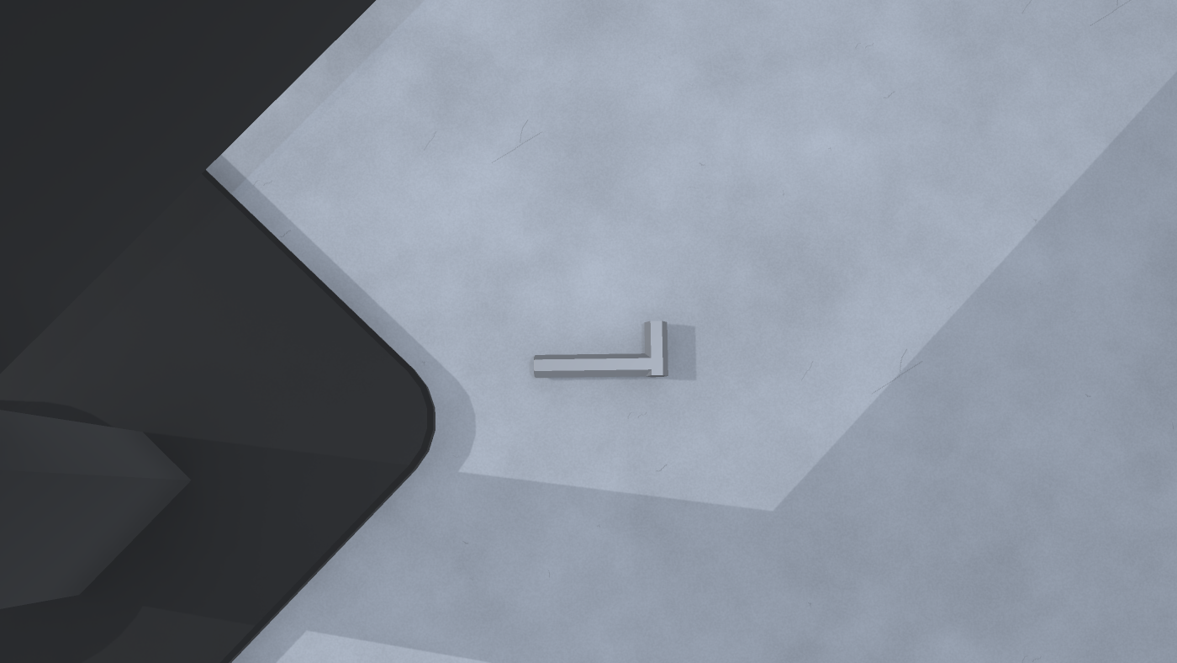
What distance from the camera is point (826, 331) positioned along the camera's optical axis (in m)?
0.47

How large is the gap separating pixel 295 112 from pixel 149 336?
9.9 cm

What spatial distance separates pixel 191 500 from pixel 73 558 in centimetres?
5.1

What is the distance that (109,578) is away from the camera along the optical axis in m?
0.45

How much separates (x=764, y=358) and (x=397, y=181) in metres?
0.15

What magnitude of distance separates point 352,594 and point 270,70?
20.8 centimetres

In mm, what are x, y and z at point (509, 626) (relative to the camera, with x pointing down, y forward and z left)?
(105, 459, 28)

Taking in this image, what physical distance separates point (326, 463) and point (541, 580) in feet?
0.29

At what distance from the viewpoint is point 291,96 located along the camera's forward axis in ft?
1.59

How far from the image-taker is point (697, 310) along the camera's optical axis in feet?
1.55

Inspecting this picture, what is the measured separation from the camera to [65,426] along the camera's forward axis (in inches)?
15.26

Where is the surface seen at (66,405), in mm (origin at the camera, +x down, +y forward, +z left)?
(27, 461, 187)

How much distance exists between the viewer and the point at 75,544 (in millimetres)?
404

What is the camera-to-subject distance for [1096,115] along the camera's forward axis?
483 millimetres

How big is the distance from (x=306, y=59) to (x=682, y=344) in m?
0.19

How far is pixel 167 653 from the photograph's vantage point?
449mm

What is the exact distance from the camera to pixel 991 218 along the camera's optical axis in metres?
0.48

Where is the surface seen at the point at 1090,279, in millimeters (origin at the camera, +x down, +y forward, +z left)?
(-19, 474, -185)
